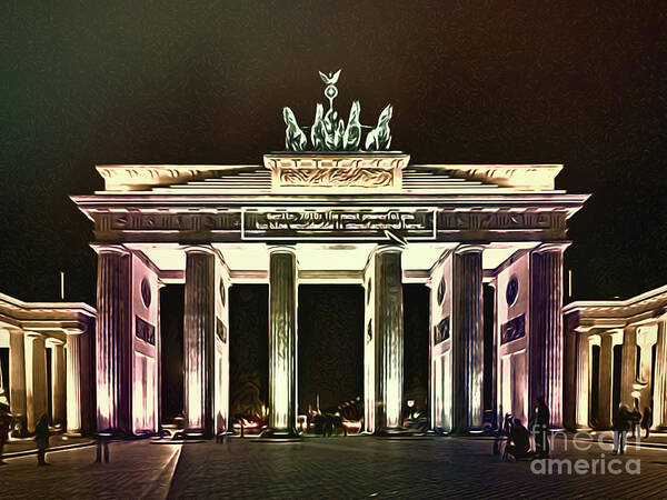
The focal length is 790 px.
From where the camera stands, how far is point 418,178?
40.1 metres

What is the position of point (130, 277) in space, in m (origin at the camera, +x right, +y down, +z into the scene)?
(-10.17, 1.36, 39.72)

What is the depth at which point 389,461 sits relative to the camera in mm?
24453

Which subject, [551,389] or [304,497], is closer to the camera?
[304,497]

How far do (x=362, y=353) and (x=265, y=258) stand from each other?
45.7 feet

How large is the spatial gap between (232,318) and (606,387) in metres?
24.5

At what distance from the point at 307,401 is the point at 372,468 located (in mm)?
32252

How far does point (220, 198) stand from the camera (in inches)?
1532

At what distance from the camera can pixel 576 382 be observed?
4734 centimetres

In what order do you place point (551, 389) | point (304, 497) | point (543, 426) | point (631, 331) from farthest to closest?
1. point (631, 331)
2. point (551, 389)
3. point (543, 426)
4. point (304, 497)

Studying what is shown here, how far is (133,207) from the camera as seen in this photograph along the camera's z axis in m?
38.8

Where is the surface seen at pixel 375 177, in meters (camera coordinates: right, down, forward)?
(2.09, -3.65, 39.69)

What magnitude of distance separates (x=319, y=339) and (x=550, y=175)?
2117 cm

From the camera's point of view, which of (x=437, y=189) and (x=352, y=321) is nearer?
(x=437, y=189)

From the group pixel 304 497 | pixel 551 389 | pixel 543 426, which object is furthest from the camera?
pixel 551 389

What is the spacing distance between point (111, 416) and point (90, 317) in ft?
43.3

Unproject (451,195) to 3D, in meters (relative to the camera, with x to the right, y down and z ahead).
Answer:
(5.81, -2.70, 38.91)

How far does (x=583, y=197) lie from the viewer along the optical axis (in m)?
38.8

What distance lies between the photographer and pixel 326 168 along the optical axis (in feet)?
130

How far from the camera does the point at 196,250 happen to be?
3909 centimetres

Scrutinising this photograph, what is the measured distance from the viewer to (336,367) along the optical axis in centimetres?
5431

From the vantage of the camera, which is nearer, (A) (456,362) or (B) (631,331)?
(A) (456,362)

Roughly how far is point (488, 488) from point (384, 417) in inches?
820
